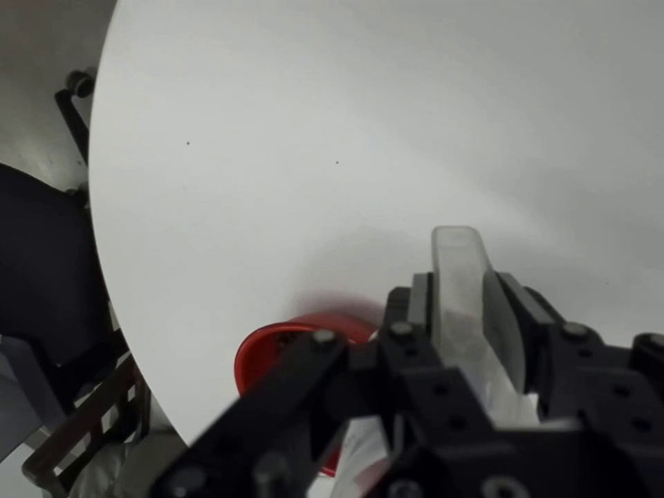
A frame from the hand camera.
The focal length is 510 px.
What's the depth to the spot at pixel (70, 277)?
That's 40.3 inches.
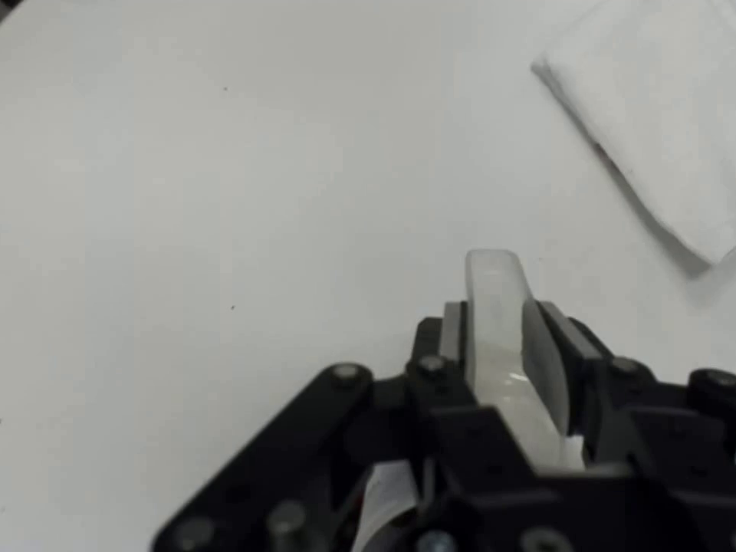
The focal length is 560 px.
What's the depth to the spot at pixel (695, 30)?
That's 13.8 inches.
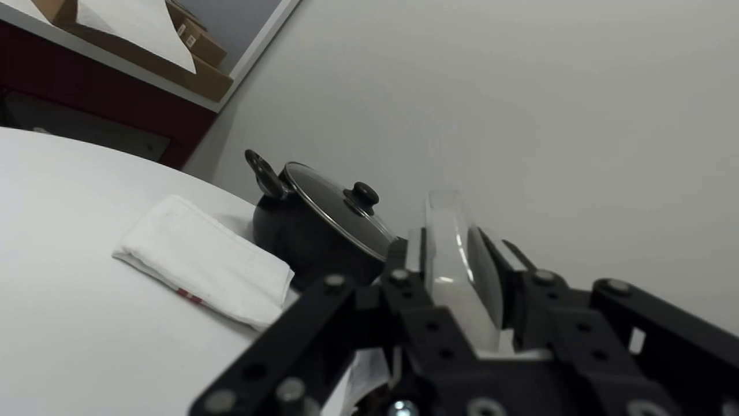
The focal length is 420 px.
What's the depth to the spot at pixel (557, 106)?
That's 33.3 inches.
